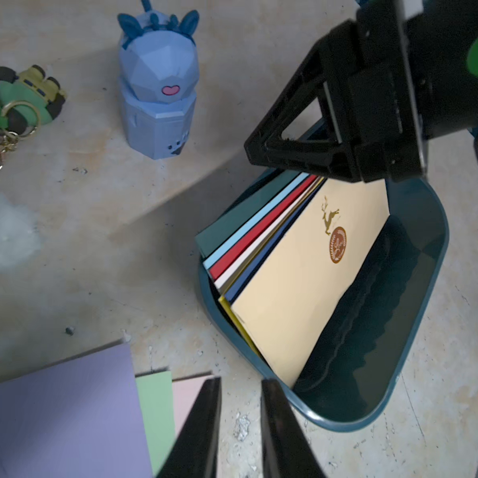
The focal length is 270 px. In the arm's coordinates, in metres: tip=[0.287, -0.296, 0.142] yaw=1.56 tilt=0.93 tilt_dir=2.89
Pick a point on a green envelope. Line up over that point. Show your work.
Green envelope: pixel (155, 385)
Going straight down, the gripper lands at: (245, 390)
Offset right in the image ≈ -0.029 m
Offset up in the image ≈ -0.004 m
Image right, in the arm's axes = (cos(yaw), sin(yaw)) = (cos(1.56), sin(1.56)) = (0.011, 1.000)
Image up, in the arm's axes = (-sin(yaw), cos(yaw)) = (-1.000, 0.011)
Move = offset right × image right + offset up × image up = -0.029 × (0.011, 1.000) + (-0.004) × (-1.000, 0.011) = (0.004, -0.029) m
Goal = tip + move = (0.287, -0.296) + (0.004, -0.029) = (0.291, -0.325) m
Length of the move = √(0.004² + (-0.029)²) = 0.029 m
Already lined up (within 0.02 m)? 0.029 ≥ 0.02, so no
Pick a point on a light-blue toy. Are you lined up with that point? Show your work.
Light-blue toy: pixel (157, 47)
Going straight down, the gripper lands at: (245, 390)
Offset right in the image ≈ -0.053 m
Offset up in the image ≈ 0.190 m
Image right, in the arm's axes = (cos(yaw), sin(yaw)) = (cos(1.56), sin(1.56)) = (0.011, 1.000)
Image up, in the arm's axes = (-sin(yaw), cos(yaw)) = (-1.000, 0.011)
Move = offset right × image right + offset up × image up = -0.053 × (0.011, 1.000) + 0.190 × (-1.000, 0.011) = (-0.191, -0.051) m
Goal = tip + move = (0.287, -0.296) + (-0.191, -0.051) = (0.096, -0.347) m
Length of the move = √((-0.191)² + (-0.051)²) = 0.198 m
Lined up (within 0.02 m)? 0.198 ≥ 0.02, so no
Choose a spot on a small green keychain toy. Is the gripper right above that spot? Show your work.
Small green keychain toy: pixel (19, 102)
Going straight down, the gripper lands at: (245, 390)
Offset right in the image ≈ -0.153 m
Offset up in the image ≈ 0.181 m
Image right, in the arm's axes = (cos(yaw), sin(yaw)) = (cos(1.56), sin(1.56)) = (0.011, 1.000)
Image up, in the arm's axes = (-sin(yaw), cos(yaw)) = (-1.000, 0.011)
Move = offset right × image right + offset up × image up = -0.153 × (0.011, 1.000) + 0.181 × (-1.000, 0.011) = (-0.183, -0.151) m
Goal = tip + move = (0.287, -0.296) + (-0.183, -0.151) = (0.104, -0.447) m
Length of the move = √((-0.183)² + (-0.151)²) = 0.237 m
Lined up (within 0.02 m)? 0.237 ≥ 0.02, so no
